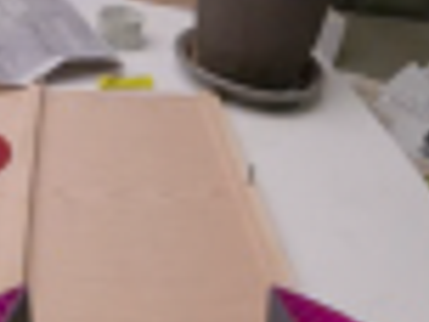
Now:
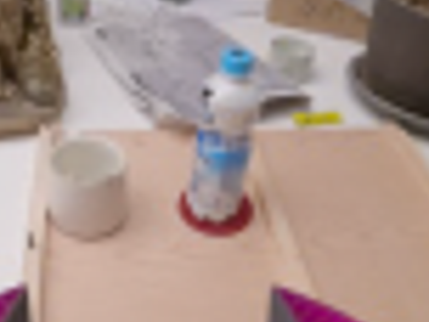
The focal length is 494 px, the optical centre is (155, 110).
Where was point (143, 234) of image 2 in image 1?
out of view
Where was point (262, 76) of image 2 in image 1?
[81, 42]
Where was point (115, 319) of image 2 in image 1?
out of view
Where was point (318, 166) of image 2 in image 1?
[103, 126]
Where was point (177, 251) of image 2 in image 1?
out of view
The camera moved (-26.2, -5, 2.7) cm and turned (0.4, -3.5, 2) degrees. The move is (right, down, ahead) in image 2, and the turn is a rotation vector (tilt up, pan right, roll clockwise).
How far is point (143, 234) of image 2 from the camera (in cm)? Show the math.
In image 1: out of view, so can't triangulate
Estimated depth ≈ 54.6 cm
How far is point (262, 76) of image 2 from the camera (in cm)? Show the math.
In image 1: (81, 42)
Lens distortion: small
Corrected for the turn = (81, 42) rotated by (-0.4, 3.5, -2) degrees = (109, 48)
Shift in x = 109 - 262 = -153 px
Pixels from centre = 109 - 155 = -46 px
Depth = (focal length × move right - pixels from centre × move ahead) / shift = (494 × (-26.2) - (-46) × 2.7) / (-153) = (-12942.8 - (-124.2)) / (-153) = -12818.6 / (-153) = 83.8 cm
